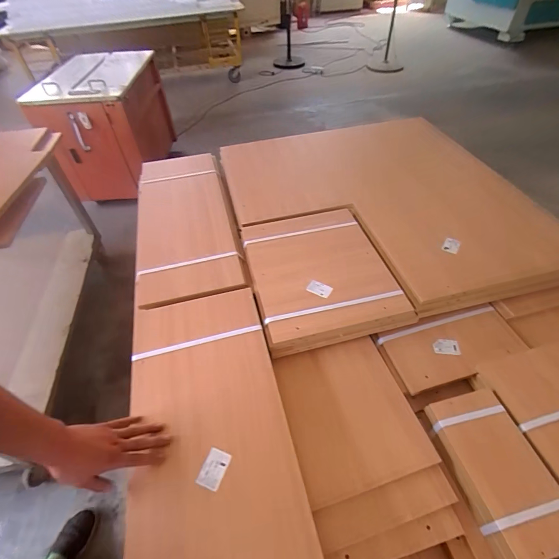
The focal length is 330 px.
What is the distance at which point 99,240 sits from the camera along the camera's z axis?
6.260ft

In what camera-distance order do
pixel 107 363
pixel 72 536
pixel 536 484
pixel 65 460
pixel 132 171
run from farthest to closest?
pixel 132 171
pixel 107 363
pixel 72 536
pixel 536 484
pixel 65 460

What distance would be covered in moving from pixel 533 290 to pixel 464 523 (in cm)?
60.2

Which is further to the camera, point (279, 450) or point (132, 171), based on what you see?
point (132, 171)

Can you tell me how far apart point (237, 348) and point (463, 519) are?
1.760 ft

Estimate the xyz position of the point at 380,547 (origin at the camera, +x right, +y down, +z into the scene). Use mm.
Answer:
(177, 471, 577)

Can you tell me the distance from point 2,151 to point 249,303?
1.099 metres

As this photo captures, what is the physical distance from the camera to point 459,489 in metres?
0.619

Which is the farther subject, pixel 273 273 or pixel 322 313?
pixel 273 273

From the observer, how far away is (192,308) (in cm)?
81.9

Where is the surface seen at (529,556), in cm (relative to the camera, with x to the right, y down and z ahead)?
(40.0, 44.3, 52.4)

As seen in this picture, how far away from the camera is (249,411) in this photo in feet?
2.294

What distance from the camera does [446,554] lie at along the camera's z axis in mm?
612

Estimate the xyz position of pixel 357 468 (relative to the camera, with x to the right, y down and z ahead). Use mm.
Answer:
(151, 367, 637)

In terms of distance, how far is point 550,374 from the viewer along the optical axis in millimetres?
720

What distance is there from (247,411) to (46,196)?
81.96 inches

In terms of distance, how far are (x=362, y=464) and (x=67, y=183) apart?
187.9 centimetres

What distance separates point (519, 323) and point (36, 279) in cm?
192.3

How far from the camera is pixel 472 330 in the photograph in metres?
0.821

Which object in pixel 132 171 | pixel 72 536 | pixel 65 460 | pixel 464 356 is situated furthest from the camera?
pixel 132 171

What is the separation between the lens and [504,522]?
56.1 centimetres

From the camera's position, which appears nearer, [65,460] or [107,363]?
[65,460]

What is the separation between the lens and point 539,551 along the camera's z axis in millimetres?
525
